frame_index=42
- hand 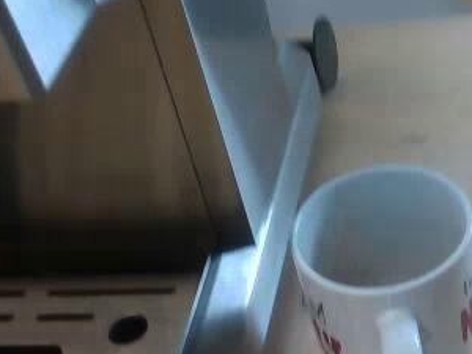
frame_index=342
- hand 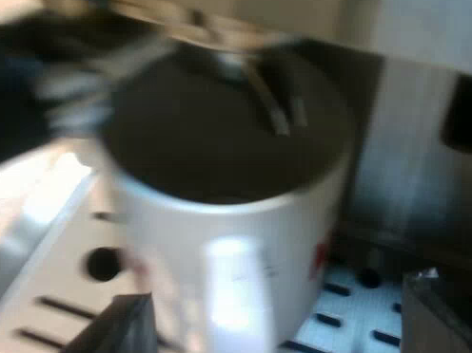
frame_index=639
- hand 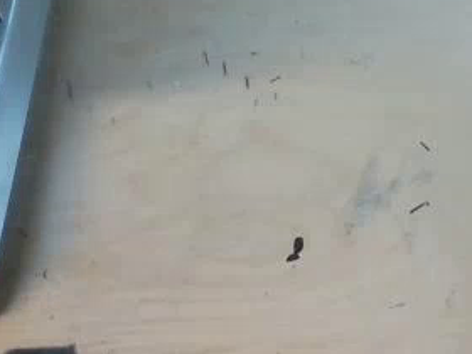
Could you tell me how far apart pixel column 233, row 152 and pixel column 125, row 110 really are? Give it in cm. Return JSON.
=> {"result_cm": 6.5}
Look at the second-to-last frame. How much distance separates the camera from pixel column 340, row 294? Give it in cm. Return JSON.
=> {"result_cm": 24.1}
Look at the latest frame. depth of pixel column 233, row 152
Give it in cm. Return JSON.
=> {"result_cm": 47.8}
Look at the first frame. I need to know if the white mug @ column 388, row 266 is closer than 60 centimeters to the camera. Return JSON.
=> {"result": true}
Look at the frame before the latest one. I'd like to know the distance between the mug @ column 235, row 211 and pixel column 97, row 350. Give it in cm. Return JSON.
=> {"result_cm": 6.4}
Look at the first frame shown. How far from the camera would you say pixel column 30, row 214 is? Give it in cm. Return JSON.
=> {"result_cm": 50.3}
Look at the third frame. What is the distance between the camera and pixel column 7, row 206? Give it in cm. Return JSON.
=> {"result_cm": 44.6}
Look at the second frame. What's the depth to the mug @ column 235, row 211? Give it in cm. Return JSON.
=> {"result_cm": 14.9}
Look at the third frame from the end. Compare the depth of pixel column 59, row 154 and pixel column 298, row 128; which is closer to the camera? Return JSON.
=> {"result": "pixel column 59, row 154"}
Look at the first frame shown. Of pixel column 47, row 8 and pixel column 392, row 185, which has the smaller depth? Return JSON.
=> {"result": "pixel column 47, row 8"}
